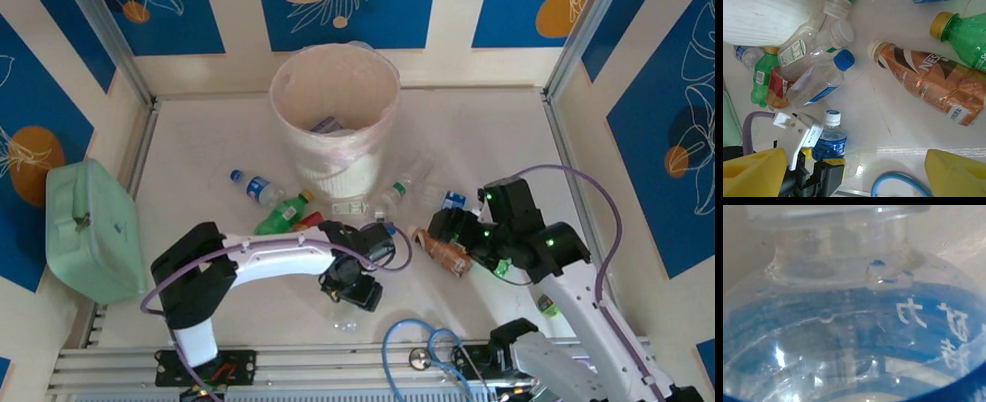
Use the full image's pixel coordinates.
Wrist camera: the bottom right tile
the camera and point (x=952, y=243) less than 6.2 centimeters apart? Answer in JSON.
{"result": false}
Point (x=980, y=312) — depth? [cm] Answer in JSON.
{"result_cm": 9.7}
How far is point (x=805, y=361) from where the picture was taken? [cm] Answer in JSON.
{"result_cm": 6.8}
